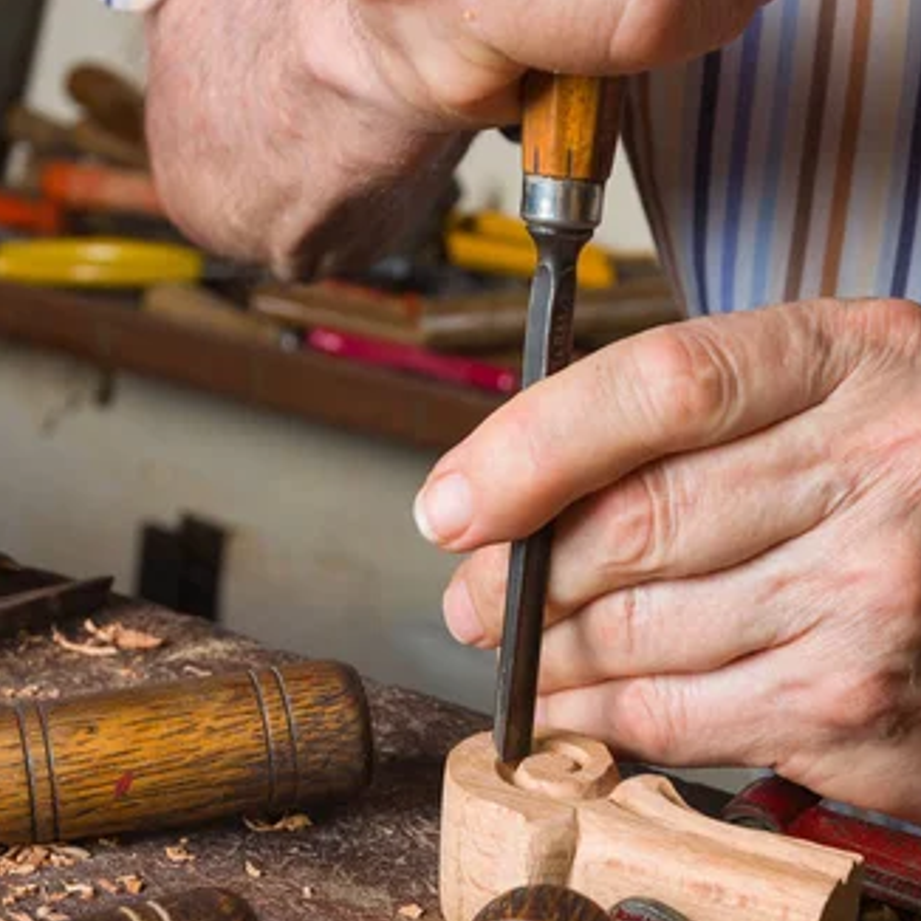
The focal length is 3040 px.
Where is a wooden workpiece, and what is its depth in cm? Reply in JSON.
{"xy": [645, 857], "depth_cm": 56.2}
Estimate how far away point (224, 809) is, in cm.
60.9
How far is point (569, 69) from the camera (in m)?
0.563
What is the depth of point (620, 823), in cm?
56.8
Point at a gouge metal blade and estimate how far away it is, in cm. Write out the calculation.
Position in the image: (535, 552)
Opposite edges: (512, 761), (557, 230)
Apparent size = √((557 − 512)² + (761 − 230)²) = 533 px
Actual size ≈ 10.4 cm
Distance from the camera = focal length × actual size ÷ apparent size = 3040 × 10.4 ÷ 533 = 59.3 cm
